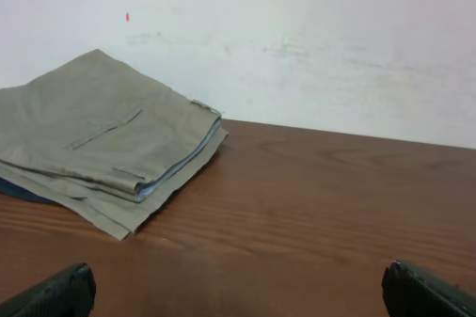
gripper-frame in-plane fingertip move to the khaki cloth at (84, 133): left 20 cm, down 6 cm
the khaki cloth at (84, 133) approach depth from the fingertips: 30 cm
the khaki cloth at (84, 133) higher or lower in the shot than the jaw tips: higher
